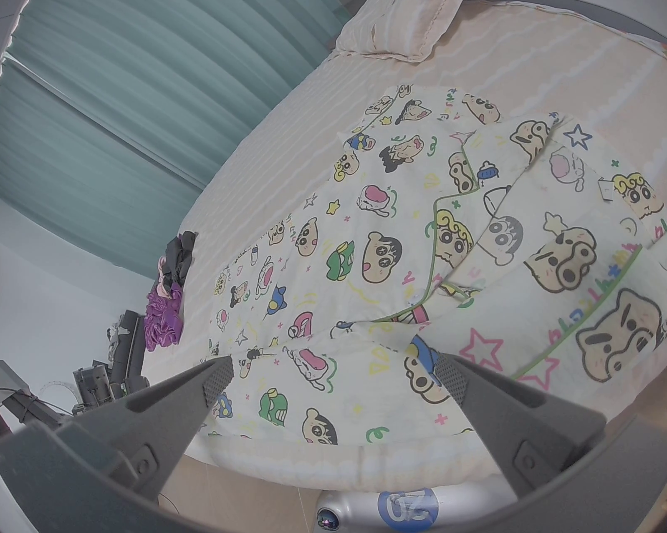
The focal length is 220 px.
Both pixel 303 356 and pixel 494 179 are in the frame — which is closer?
pixel 494 179

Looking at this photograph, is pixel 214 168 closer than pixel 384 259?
No

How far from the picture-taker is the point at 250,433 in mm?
226

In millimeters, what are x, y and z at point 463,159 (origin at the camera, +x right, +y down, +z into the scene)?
(127, -101, 174)

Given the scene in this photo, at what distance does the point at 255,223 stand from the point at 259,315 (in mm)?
225

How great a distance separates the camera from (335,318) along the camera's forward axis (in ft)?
0.711

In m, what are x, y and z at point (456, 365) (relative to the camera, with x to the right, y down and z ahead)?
(0.051, 0.041, 0.079)

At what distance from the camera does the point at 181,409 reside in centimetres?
5.3

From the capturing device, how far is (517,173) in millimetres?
141

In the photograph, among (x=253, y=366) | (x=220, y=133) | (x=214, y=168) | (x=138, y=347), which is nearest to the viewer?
(x=253, y=366)

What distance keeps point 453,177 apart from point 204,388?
242 mm

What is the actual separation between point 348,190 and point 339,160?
0.179 feet

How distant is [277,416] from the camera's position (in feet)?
0.685

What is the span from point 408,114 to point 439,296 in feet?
0.779

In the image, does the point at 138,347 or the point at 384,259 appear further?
the point at 138,347

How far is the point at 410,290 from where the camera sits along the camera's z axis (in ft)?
0.576

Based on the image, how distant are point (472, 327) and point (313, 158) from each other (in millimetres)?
391

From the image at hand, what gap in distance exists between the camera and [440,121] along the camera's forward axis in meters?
0.203

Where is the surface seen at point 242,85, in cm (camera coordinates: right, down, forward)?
(-59.0, -117.1, 105.6)

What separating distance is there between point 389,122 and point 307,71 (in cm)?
137.9

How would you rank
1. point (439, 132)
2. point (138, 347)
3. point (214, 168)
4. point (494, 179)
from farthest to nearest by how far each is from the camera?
point (138, 347) > point (214, 168) > point (439, 132) > point (494, 179)

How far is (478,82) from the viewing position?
206 mm

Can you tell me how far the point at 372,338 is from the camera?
170 millimetres
